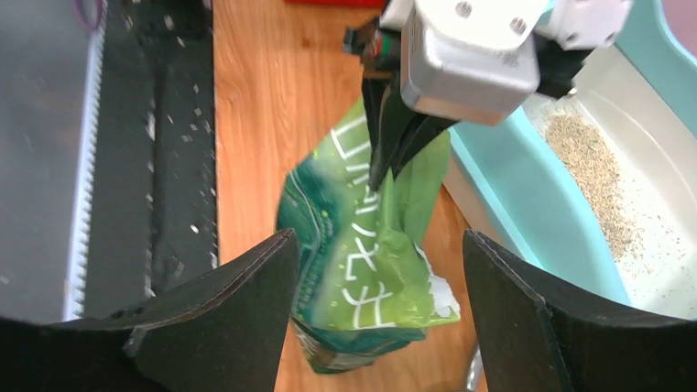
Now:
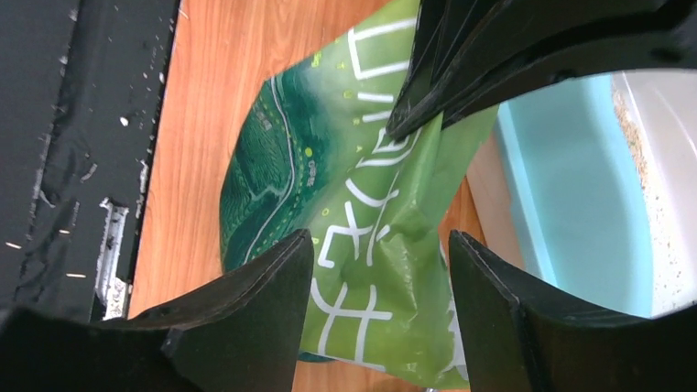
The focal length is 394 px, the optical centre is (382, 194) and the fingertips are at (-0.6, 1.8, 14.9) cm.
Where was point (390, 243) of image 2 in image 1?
[381, 253]
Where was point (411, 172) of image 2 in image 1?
[383, 208]
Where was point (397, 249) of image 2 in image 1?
[386, 255]
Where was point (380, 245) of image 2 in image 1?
[376, 256]
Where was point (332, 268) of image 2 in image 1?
[355, 280]
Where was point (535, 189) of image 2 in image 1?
[503, 200]
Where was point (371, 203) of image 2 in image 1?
[370, 234]
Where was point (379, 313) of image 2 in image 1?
[385, 294]
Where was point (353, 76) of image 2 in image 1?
[341, 157]
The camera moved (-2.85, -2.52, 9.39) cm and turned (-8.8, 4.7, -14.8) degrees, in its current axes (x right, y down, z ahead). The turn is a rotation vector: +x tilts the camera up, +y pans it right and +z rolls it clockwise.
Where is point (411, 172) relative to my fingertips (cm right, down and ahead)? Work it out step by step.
Match in image 1: (383, 208)
Lens distortion: small
Corrected for the turn = (383, 208) rotated by (8.8, -4.7, 14.8) degrees = (355, 143)
Shift in x = 355 − 411 = -56 px
Pixels from centre = 355 − 382 = -27 px
Depth = (focal length × move right − pixels from centre × move ahead) ÷ shift = (394 × (-2.85) − (-27) × 9.39) ÷ (-56) = (-1122.9 − (-253.53)) ÷ (-56) = -869.37 ÷ (-56) = 15.5 cm
Right of the camera = (x − centre x) × depth ÷ focal length = (411 − 382) × 15.5 ÷ 394 = 1.1 cm
Down from the camera = (y − centre y) × depth ÷ focal length = (172 − 194) × 15.5 ÷ 394 = -0.9 cm
From the fingertips = (right, down, depth) − fingertips = (1.1, -0.9, 15.5) − (-0.6, 1.8, 14.9) = (1.7, -2.7, 0.6) cm
Between the fingers? no
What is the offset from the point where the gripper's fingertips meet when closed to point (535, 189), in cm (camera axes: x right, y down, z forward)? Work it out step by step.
Match in image 1: (503, 200)
Lens distortion: small
Corrected for the turn = (503, 200) rotated by (8.8, -4.7, 14.8) degrees = (471, 167)
Shift in x = 471 − 535 = -64 px
Pixels from centre = 471 − 382 = 89 px
Depth = (focal length × move right − pixels from centre × move ahead) ÷ shift = (394 × (-2.85) − 89 × 9.39) ÷ (-64) = (-1122.9 − 835.71) ÷ (-64) = -1958.61 ÷ (-64) = 30.6 cm
Right of the camera = (x − centre x) × depth ÷ focal length = (535 − 382) × 30.6 ÷ 394 = 11.9 cm
Down from the camera = (y − centre y) × depth ÷ focal length = (189 − 194) × 30.6 ÷ 394 = -0.4 cm
From the fingertips = (right, down, depth) − fingertips = (11.9, -0.4, 30.6) − (-0.6, 1.8, 14.9) = (12.5, -2.2, 15.7) cm
Between the fingers? no
